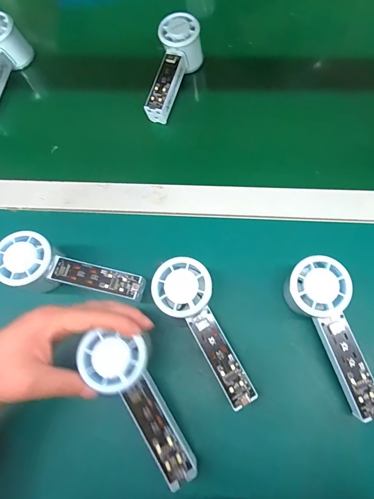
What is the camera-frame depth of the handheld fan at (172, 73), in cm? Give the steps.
Opposite edges: (185, 12), (165, 124)
Physical span across the view ≈ 16.5 cm
Apparent span = sqrt((185 - 165)^2 + (124 - 12)^2) = 114 px
Focal length ≈ 330 px
Distance = focal length * physical span / apparent span = 330 * 16.5 / 114 = 47.8 cm
